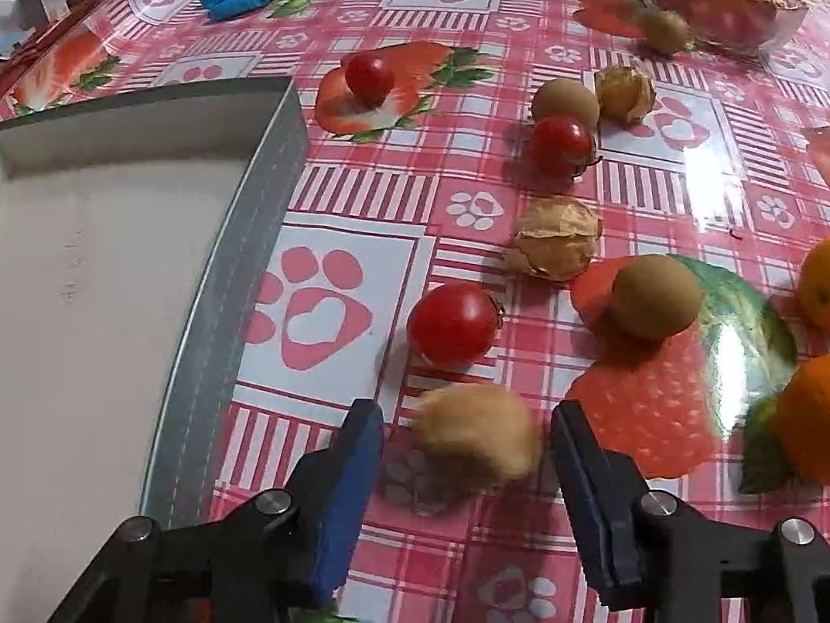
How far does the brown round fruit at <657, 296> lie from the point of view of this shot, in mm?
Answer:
Roughly 126 mm.
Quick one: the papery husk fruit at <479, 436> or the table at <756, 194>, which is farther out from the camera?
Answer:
The table, it's more distant.
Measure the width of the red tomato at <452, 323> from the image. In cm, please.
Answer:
Something like 2.3 cm.
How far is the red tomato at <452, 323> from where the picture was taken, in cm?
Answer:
About 12.4 cm from the camera.
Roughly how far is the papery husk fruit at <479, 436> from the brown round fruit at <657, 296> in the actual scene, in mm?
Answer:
My estimate is 63 mm.
